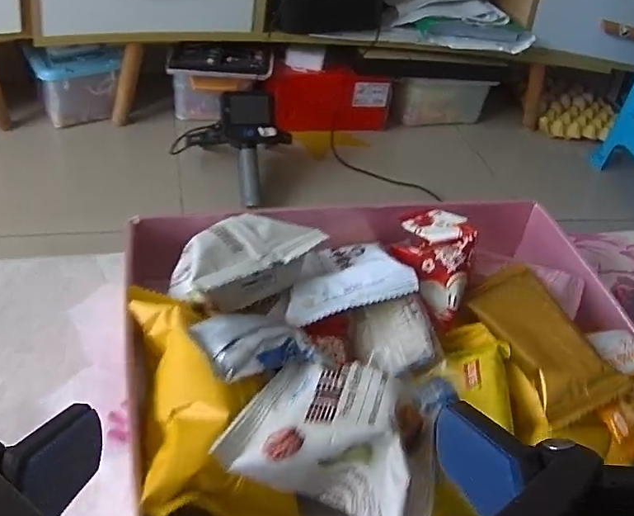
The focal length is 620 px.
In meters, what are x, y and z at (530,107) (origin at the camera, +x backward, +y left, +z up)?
(-1.280, -0.476, 0.330)

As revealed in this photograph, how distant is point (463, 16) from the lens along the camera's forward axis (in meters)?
1.07

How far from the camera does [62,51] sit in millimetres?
997

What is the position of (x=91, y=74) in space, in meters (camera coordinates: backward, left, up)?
(-1.007, 0.397, 0.327)

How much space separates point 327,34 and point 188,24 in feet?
0.79

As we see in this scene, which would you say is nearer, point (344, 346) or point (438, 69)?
point (344, 346)

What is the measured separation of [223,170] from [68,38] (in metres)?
0.35

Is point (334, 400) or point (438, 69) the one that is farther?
point (438, 69)

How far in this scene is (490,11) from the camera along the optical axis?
1082mm

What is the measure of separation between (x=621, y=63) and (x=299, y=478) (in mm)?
1306

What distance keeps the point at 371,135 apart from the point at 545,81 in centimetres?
50.9

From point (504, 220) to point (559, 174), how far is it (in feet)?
2.99

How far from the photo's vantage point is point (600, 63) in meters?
1.19

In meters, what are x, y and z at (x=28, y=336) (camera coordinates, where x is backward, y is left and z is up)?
(-0.293, 0.149, -0.041)

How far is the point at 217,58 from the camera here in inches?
40.68

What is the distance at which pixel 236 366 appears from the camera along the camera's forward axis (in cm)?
22.4

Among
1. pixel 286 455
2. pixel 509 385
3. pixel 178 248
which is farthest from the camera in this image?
pixel 178 248

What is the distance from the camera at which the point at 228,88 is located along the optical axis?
105.9 centimetres

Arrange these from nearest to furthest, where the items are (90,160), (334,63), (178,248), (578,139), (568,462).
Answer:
1. (568,462)
2. (178,248)
3. (90,160)
4. (334,63)
5. (578,139)

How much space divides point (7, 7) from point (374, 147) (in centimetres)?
70.1

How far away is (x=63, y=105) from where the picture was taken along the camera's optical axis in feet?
3.37

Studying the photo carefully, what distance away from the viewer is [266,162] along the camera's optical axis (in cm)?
105.0

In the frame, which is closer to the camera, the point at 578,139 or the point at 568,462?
the point at 568,462
